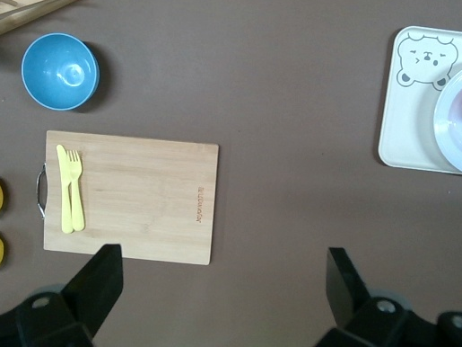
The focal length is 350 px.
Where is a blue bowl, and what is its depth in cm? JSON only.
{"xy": [59, 67], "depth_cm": 64.3}
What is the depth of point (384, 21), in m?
0.651
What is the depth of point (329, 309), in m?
0.701
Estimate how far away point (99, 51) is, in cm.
65.8
